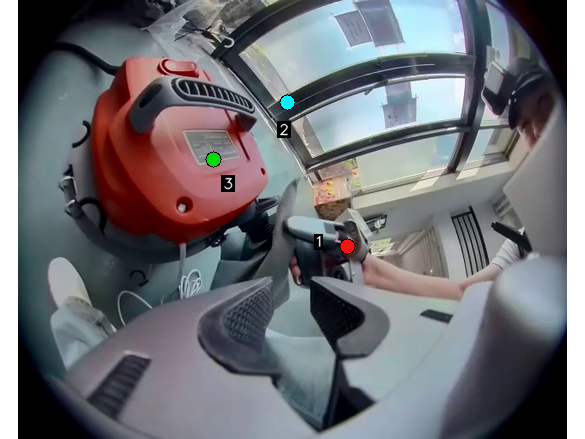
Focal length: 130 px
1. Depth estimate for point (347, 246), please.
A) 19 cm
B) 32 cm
A
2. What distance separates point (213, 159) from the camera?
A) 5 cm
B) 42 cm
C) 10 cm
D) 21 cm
C
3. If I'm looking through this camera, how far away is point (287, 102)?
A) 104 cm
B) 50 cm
A
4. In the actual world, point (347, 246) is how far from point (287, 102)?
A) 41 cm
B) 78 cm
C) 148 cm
C
